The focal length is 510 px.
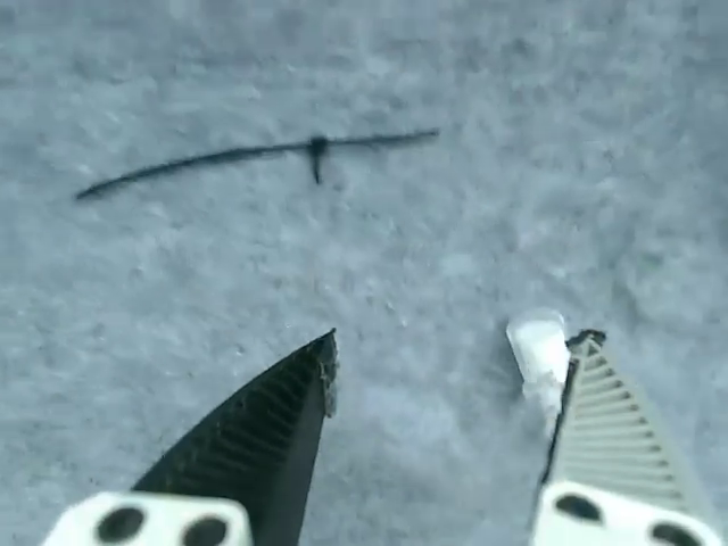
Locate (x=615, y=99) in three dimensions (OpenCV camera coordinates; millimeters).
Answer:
(68, -46, 138)

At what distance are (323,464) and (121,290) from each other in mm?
99

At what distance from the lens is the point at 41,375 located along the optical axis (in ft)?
0.634

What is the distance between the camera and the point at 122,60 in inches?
5.70

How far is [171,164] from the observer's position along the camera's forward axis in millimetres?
156

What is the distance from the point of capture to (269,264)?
16.7 centimetres

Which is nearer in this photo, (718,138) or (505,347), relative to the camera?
(718,138)

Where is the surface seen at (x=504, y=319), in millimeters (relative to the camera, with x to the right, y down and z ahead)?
(46, 15, 168)

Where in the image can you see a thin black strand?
[238, 154]

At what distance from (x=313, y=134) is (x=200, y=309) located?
7.2 cm

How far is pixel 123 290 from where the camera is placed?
0.175m

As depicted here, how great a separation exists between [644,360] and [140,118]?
0.176 metres

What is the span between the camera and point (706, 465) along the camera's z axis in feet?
0.614

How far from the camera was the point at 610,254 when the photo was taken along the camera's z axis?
0.156m

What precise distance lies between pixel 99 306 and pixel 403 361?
0.351 ft

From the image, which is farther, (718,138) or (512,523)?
(512,523)

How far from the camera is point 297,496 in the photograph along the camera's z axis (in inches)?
3.79

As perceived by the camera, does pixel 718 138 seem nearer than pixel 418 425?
Yes
